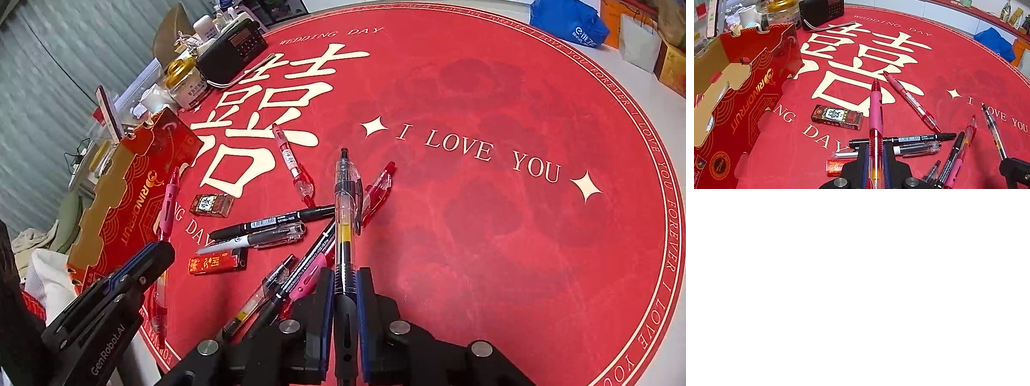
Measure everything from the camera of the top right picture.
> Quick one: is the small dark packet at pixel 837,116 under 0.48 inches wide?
no
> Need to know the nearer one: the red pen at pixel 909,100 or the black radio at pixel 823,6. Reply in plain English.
Of the two, the red pen at pixel 909,100 and the black radio at pixel 823,6, the one nearest the camera is the red pen.
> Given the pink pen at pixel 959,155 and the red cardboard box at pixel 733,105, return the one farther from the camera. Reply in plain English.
Depth comparison of the pink pen at pixel 959,155 and the red cardboard box at pixel 733,105: the farther is the pink pen.
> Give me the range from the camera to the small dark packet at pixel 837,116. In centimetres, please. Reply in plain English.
In camera coordinates, the small dark packet at pixel 837,116 has a depth of 22.2 centimetres.
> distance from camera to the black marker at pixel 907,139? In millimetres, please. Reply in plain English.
The depth of the black marker at pixel 907,139 is 203 millimetres.
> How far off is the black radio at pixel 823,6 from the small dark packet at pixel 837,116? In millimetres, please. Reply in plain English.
The segment joining the small dark packet at pixel 837,116 and the black radio at pixel 823,6 has a length of 372 millimetres.
